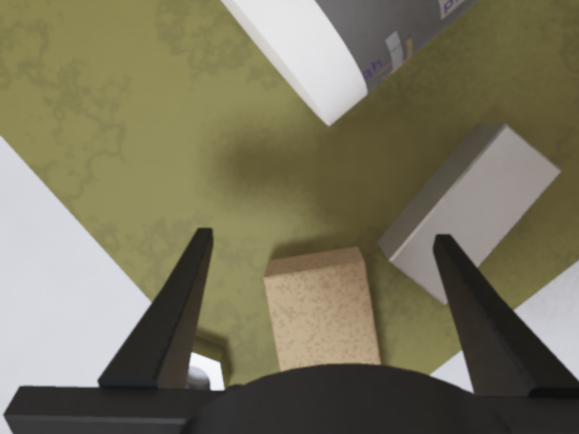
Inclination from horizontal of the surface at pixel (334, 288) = 0 degrees
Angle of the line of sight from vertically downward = 11 degrees
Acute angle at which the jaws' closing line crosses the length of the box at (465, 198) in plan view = 53 degrees
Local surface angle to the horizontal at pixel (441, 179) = 90 degrees
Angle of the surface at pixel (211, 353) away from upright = 1 degree
